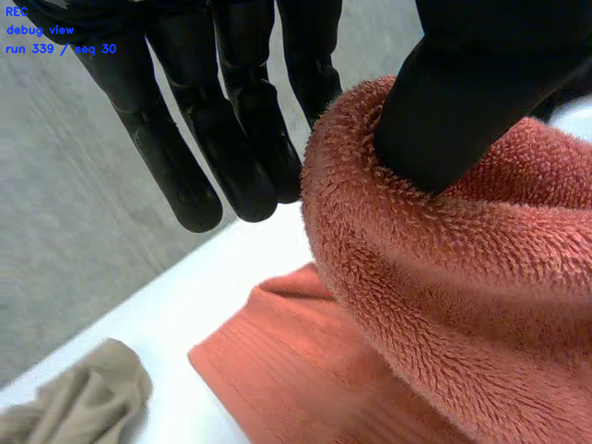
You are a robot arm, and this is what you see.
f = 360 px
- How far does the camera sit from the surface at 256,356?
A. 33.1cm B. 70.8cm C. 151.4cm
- A
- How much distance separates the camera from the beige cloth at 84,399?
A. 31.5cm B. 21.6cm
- A
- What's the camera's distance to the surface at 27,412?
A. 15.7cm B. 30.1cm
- B
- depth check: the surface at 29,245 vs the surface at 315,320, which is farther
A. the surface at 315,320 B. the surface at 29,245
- B
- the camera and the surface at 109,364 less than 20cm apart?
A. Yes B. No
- B
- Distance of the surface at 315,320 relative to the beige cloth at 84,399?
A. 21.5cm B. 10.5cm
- A
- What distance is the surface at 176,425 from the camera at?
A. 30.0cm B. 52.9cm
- A
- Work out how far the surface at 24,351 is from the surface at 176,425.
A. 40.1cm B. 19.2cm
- A
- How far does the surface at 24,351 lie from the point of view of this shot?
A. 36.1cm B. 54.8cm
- B
